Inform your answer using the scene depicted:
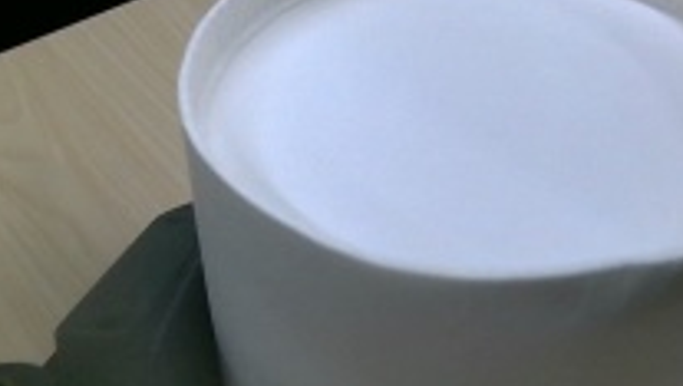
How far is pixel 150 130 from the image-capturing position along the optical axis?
0.385 meters

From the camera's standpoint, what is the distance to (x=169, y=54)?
438 mm

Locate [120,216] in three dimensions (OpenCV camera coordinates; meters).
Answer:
(-0.102, 0.011, 0.341)

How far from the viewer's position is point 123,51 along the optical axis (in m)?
0.445

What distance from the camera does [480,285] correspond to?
0.163 feet

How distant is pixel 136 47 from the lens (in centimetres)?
44.6

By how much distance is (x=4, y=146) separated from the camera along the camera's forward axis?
0.388m

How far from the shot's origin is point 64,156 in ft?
1.237

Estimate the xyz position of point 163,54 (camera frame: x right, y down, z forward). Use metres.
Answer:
(-0.105, -0.083, 0.439)

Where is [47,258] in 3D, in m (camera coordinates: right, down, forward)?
(-0.129, 0.029, 0.326)

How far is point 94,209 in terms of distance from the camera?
346mm

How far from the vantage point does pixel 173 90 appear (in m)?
0.411
